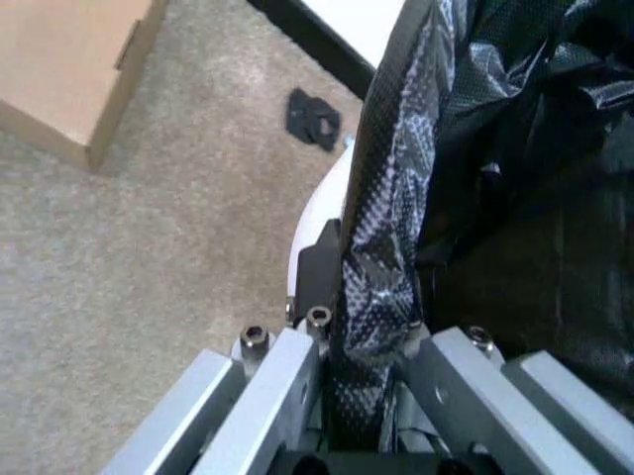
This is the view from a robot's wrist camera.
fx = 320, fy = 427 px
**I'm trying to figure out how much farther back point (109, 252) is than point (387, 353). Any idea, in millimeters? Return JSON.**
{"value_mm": 239}

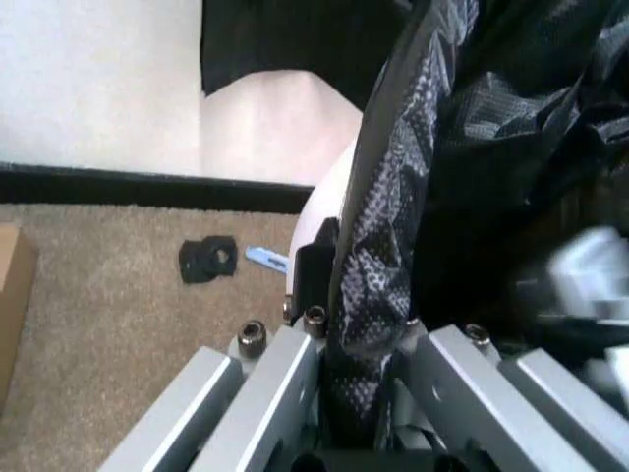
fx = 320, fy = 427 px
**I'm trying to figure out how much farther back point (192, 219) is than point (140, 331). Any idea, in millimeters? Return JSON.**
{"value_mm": 110}

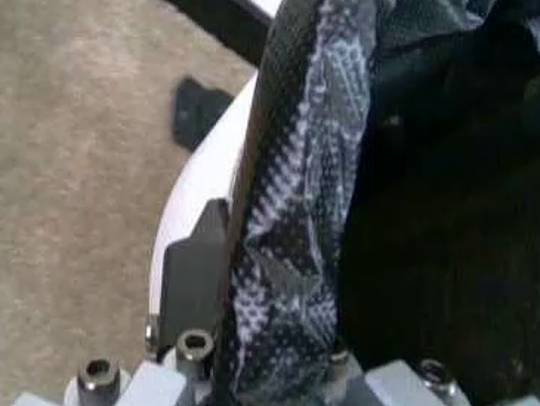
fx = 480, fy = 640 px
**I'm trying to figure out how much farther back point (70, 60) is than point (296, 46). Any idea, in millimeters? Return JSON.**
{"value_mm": 321}

